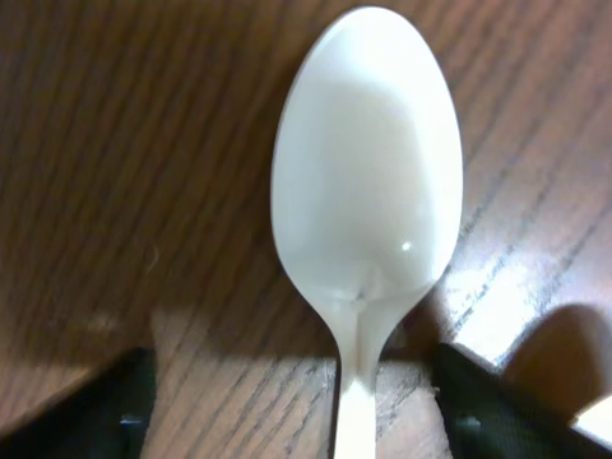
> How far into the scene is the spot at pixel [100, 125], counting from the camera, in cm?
About 8.3 centimeters.
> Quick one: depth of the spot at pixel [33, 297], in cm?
About 9.5 centimeters.
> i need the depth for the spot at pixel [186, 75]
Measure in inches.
About 3.2 inches.
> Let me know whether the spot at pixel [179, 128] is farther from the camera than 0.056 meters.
Yes.
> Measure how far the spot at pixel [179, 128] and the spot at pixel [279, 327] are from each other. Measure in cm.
About 4.9 centimeters.
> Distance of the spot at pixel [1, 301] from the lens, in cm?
About 9.5 centimeters.
